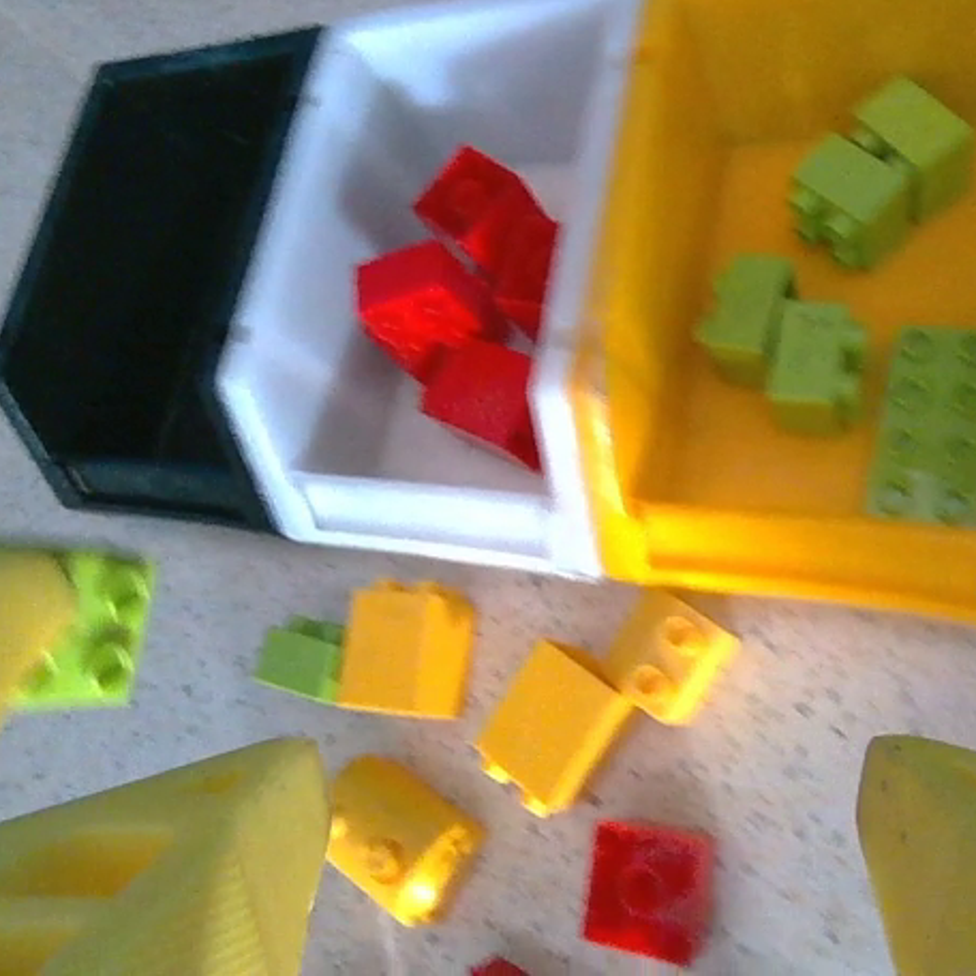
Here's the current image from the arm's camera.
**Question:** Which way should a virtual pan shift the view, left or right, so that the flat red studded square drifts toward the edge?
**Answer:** Left.

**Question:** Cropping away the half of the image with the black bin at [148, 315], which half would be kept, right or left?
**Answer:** Right.

